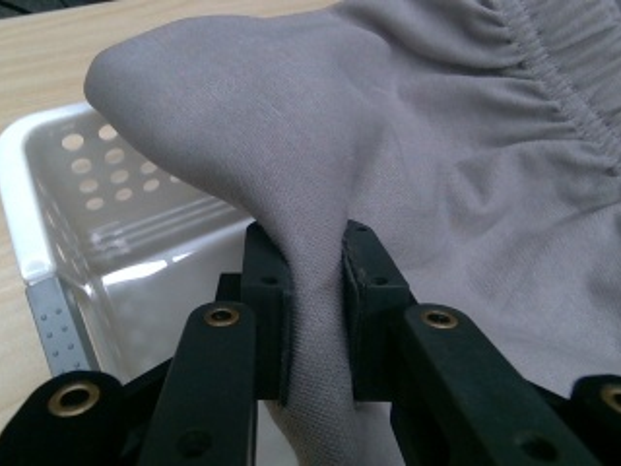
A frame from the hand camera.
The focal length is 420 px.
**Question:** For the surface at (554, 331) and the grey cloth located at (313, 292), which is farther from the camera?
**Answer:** the surface at (554, 331)

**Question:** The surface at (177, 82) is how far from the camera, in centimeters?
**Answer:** 9.3 centimeters

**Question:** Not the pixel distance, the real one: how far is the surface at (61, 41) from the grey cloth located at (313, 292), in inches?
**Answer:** 11.6 inches

